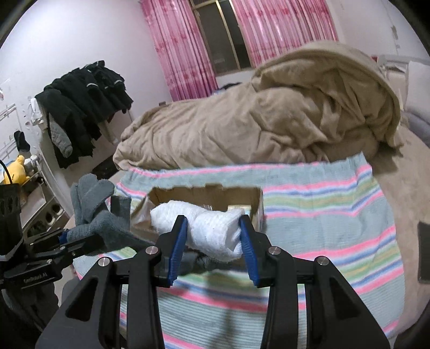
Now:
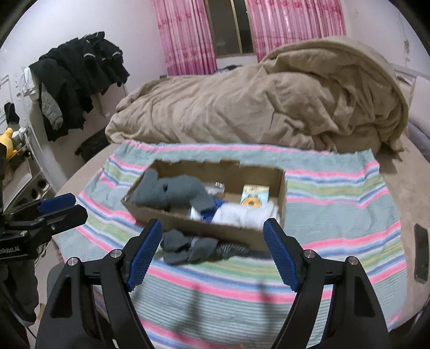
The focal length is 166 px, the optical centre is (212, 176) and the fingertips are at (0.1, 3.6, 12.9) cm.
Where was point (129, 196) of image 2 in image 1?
[132, 220]
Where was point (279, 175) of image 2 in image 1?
[258, 193]
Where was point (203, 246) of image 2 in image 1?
[187, 259]
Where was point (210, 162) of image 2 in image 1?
[197, 187]
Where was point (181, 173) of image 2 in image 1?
[175, 198]
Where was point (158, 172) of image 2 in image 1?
[152, 199]
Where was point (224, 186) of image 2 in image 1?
[211, 208]
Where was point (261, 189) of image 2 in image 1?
[243, 208]
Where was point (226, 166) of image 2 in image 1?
[211, 189]
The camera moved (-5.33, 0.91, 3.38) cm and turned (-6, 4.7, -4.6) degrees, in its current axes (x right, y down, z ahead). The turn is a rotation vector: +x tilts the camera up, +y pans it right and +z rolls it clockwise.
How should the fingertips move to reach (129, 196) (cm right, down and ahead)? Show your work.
Same point in image 1: (132, 220)
Lens distortion: too large to triangulate
Estimated depth ~ 26.4 cm
Right of the camera ~ -14.7 cm
Down from the camera ~ 3.6 cm
Offset = (right, down, depth) - fingertips = (-14.7, 3.6, 26.4) - (0.1, 3.6, 12.9) = (-14.8, 0.0, 13.5) cm
Between the fingers? no
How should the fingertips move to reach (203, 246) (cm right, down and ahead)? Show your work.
Same point in image 1: (187, 259)
Lens distortion: too large to triangulate
Estimated depth ~ 20.0 cm
Right of the camera ~ -1.2 cm
Down from the camera ~ 9.1 cm
Offset = (right, down, depth) - fingertips = (-1.2, 9.1, 20.0) - (0.1, 3.6, 12.9) = (-1.3, 5.5, 7.1) cm
Between the fingers? no
